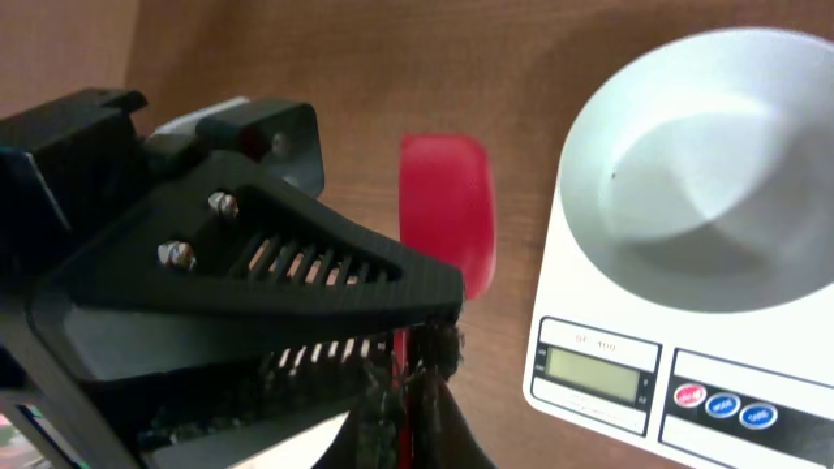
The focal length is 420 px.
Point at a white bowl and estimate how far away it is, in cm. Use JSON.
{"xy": [696, 170], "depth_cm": 21.4}
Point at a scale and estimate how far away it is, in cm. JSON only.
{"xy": [682, 345], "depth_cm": 22.6}
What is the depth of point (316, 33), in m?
0.449
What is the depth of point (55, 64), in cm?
62.6
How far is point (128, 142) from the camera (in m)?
0.106
